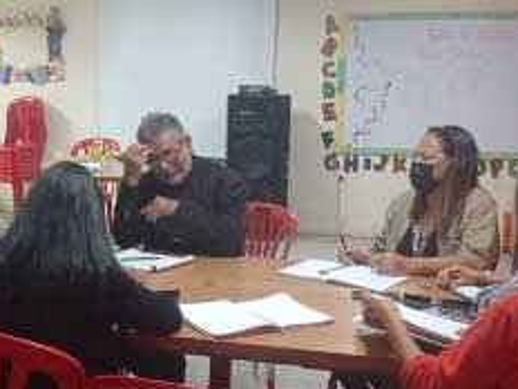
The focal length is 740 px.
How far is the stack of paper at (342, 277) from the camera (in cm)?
232.2
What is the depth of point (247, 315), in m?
1.884
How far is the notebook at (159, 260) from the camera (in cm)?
246.3
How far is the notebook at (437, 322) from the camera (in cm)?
176.7
